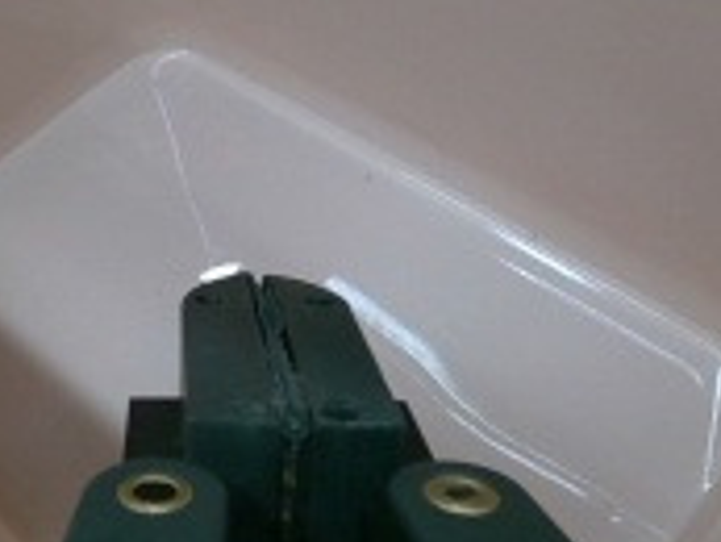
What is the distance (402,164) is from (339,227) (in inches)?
1.08

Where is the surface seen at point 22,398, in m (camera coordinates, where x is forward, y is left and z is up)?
(0.218, 0.085, -0.032)

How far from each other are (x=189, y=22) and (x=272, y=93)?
3.6 centimetres

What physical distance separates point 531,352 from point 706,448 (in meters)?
0.041

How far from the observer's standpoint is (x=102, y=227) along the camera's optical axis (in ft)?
0.816

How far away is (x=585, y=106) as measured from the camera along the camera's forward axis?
20.7cm

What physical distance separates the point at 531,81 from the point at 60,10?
0.134 metres

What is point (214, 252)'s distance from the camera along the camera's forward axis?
24.5 cm

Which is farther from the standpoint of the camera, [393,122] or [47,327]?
[393,122]

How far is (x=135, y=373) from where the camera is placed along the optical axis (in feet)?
0.729

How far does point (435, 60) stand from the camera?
22.7cm

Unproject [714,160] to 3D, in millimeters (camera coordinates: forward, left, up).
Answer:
(196, -68, 22)

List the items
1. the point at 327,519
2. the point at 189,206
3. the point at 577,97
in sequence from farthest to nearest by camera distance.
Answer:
the point at 189,206, the point at 577,97, the point at 327,519

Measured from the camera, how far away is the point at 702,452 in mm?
210

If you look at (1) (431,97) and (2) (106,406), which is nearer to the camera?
(2) (106,406)

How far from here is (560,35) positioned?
0.198 metres

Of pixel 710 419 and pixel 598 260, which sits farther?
pixel 598 260

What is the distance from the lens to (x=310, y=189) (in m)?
0.257

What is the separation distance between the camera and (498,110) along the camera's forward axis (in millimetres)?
226

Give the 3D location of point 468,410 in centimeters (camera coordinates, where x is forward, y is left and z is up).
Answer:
(21.7, -2.4, -3.2)

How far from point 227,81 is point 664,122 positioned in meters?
0.137

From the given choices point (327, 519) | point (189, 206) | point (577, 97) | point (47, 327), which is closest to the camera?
point (327, 519)

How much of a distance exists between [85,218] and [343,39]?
3.41 inches
